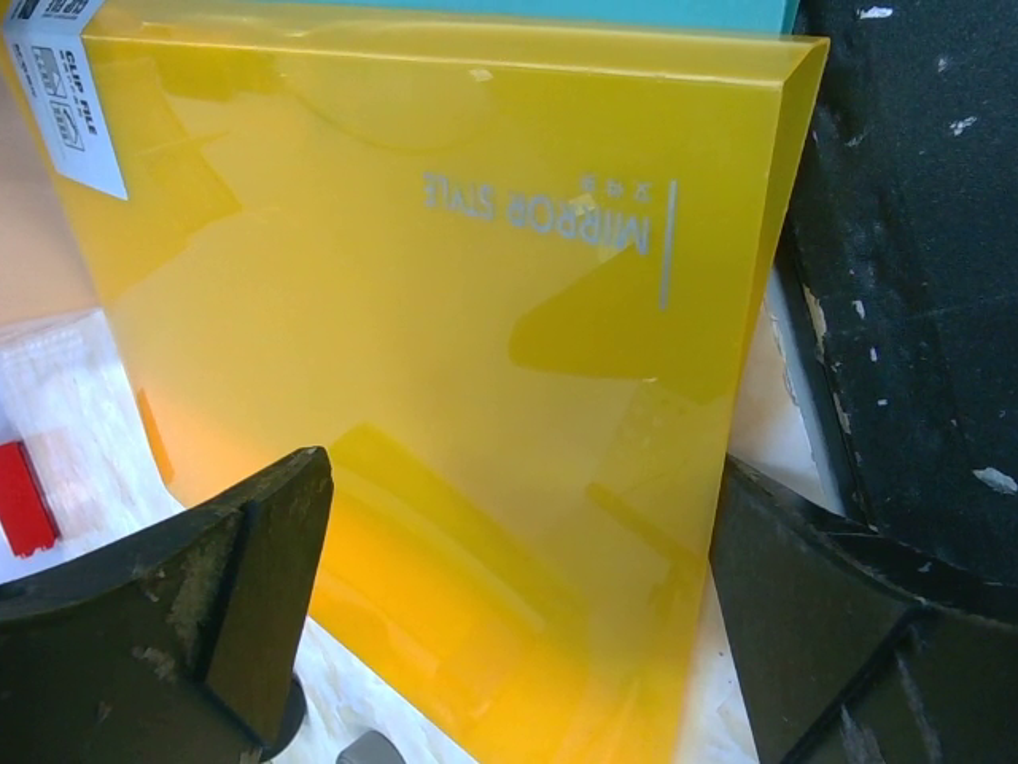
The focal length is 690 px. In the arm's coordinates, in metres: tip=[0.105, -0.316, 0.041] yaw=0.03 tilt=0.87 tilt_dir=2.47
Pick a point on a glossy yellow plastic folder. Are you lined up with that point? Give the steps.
Glossy yellow plastic folder: pixel (431, 250)
Going straight down, the gripper lands at: (541, 455)
Error right in the image ~ -0.026 m
Error up in the image ~ 0.044 m
Image right, in the arm's axes = (cos(yaw), sin(yaw)) = (cos(0.03), sin(0.03)) = (1.000, 0.030)
Image up, in the arm's axes = (-sin(yaw), cos(yaw)) = (-0.030, 1.000)
Move = error right * image right + error up * image up = -0.026 * (1.000, 0.030) + 0.044 * (-0.030, 1.000) = (-0.027, 0.043) m
New position = tip + move = (0.105, -0.316) + (-0.027, 0.043) = (0.078, -0.273) m
Length of the move = sqrt((-0.027)**2 + 0.043**2) = 0.051 m
Lined up (within 0.02 m)? 0.051 >= 0.02, so no
